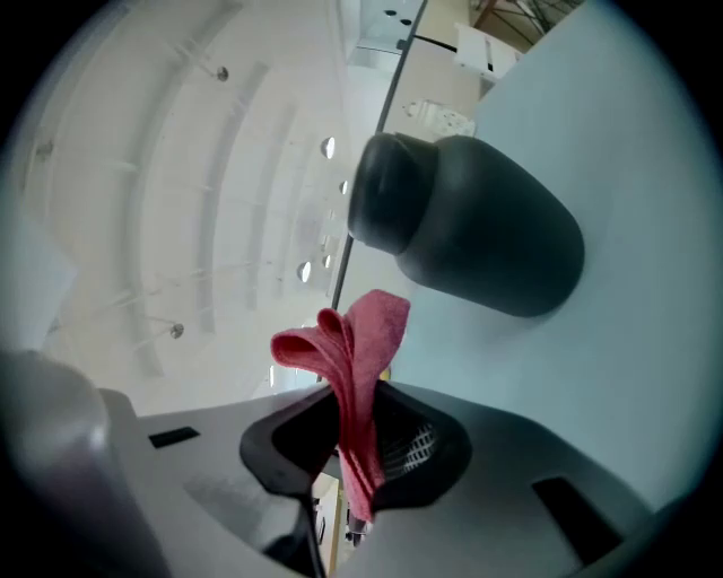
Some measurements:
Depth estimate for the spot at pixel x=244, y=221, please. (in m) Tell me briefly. Maybe 3.05 m.
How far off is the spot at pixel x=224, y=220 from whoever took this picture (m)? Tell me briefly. Depth: 2.52 m.
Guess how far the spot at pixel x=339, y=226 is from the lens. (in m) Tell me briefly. 5.84 m, roughly.
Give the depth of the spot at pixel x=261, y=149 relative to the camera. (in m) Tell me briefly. Its depth is about 2.64 m.
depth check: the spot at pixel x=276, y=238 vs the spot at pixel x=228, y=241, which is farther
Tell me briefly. The spot at pixel x=276, y=238 is more distant.
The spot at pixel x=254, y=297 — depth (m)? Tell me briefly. The spot at pixel x=254, y=297 sits about 3.98 m away.
